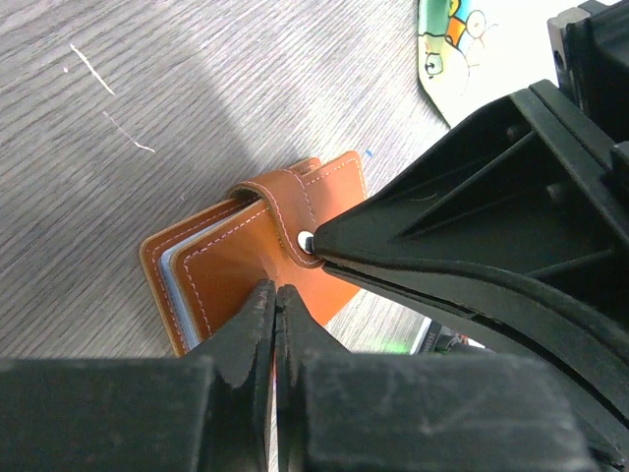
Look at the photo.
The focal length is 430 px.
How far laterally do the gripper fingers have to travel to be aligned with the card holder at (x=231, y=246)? 0.013 metres to the left
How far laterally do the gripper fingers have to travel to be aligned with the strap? 0.002 metres to the right
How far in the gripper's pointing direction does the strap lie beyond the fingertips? 0.032 metres
